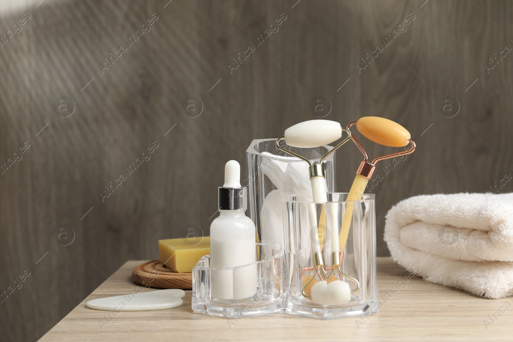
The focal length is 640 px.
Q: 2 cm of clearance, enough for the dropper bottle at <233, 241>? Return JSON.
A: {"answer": false}
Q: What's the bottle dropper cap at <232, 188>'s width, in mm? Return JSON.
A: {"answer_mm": 21}
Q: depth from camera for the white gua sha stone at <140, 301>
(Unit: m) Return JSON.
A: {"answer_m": 0.51}
